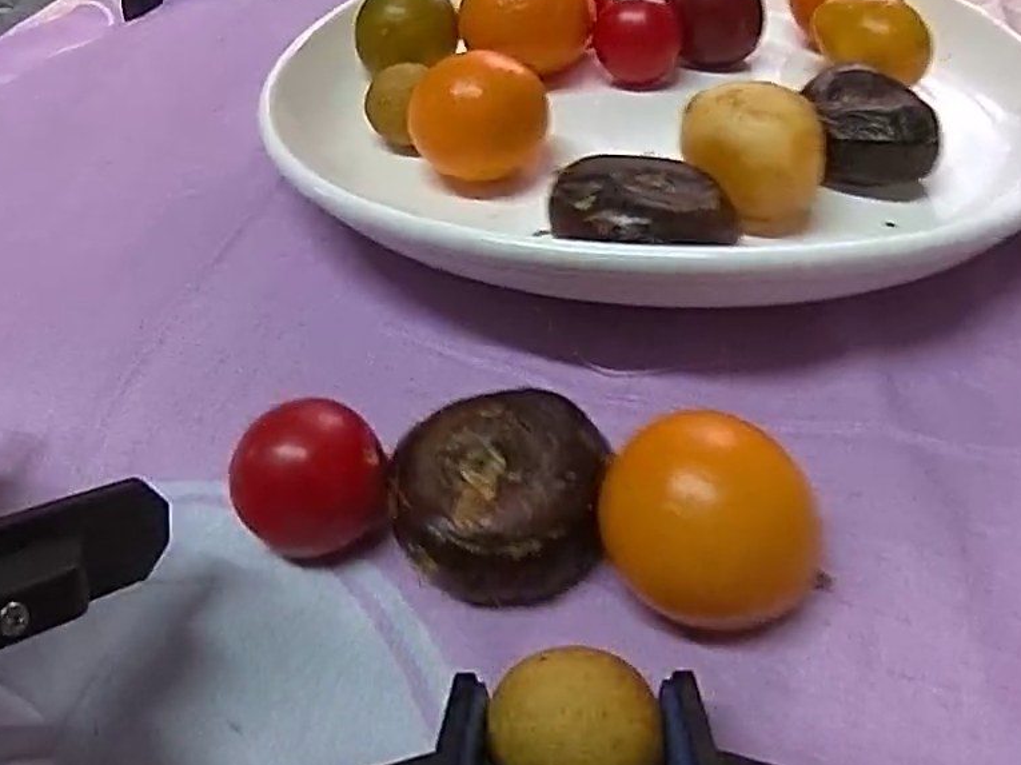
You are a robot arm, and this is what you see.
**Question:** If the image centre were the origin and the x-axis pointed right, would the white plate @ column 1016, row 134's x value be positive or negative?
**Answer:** positive

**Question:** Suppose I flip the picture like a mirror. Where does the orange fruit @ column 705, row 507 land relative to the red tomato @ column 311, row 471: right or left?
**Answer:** left

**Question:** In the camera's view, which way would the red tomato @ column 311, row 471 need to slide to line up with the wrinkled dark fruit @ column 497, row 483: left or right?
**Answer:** right

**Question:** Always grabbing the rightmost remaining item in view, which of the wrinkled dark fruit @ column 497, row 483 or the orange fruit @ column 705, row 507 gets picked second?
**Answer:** the wrinkled dark fruit

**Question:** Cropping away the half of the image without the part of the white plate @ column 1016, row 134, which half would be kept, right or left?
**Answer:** right

